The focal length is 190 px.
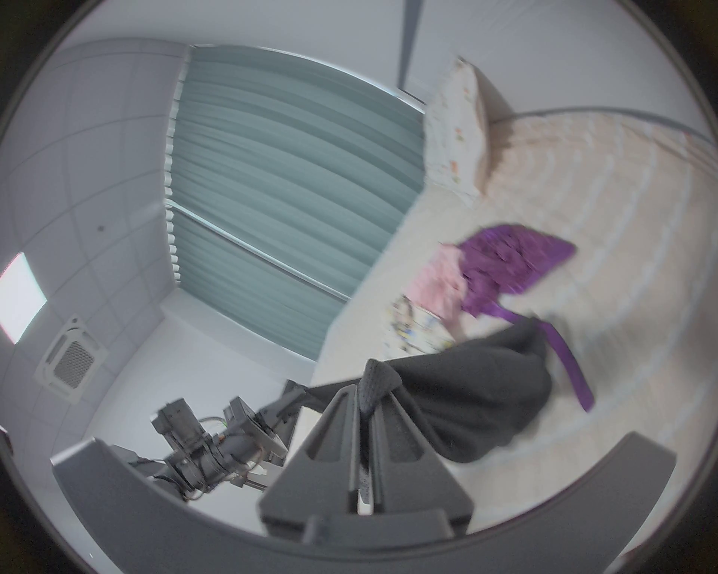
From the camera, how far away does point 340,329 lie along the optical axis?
4.993ft

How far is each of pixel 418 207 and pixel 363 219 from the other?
625mm

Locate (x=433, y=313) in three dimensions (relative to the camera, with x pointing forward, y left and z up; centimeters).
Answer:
(41.9, -16.9, -5.8)

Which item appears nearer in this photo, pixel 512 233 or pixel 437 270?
pixel 512 233

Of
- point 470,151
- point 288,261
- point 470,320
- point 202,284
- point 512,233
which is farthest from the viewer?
point 202,284

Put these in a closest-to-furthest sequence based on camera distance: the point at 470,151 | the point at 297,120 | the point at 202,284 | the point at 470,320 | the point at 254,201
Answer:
1. the point at 470,320
2. the point at 470,151
3. the point at 297,120
4. the point at 254,201
5. the point at 202,284

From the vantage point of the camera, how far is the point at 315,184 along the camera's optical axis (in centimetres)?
146.5

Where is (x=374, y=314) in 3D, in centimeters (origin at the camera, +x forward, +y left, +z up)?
(95.4, -8.0, -13.4)

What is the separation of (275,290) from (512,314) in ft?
7.731

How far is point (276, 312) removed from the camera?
8.222 ft

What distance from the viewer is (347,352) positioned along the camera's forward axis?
1.063m

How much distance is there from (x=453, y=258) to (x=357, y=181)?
130.9cm

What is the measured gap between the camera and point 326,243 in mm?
1786

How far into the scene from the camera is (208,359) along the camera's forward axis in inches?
96.51

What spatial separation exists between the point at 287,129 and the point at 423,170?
1.110 meters

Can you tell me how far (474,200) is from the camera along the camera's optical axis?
0.512m

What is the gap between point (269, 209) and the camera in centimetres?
163.9

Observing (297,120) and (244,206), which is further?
(244,206)

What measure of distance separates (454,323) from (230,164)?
2100mm

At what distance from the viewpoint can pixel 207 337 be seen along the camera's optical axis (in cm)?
244.6

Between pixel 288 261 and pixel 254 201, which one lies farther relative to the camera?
pixel 288 261

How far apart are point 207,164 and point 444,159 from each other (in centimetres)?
208.5

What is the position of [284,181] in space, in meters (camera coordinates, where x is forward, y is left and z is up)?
(1.467, 0.631, 0.907)
